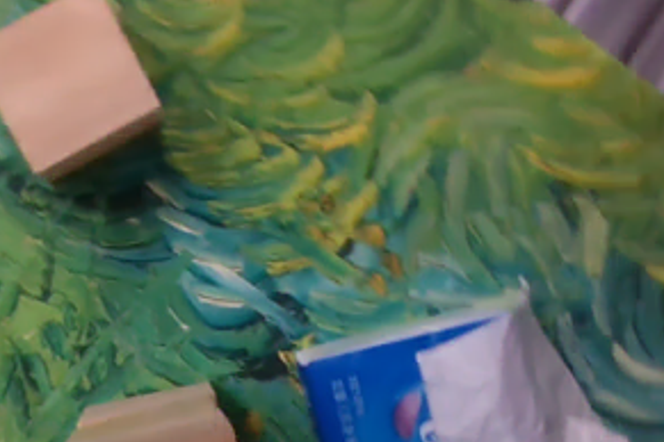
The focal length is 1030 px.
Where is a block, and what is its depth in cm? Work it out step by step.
Location: (74, 96)
Edge pixels: (31, 15), (104, 152)
Apparent size = √((104 - 31)² + (152 - 15)²) = 155 px
Physical size ≈ 6.3 cm
Depth = focal length × physical size / apparent size = 1030 × 6.3 / 155 = 41.9 cm
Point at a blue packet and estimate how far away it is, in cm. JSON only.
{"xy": [359, 370], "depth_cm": 45.2}
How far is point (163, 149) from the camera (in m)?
0.488
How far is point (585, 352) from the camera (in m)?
0.502
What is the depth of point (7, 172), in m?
0.485
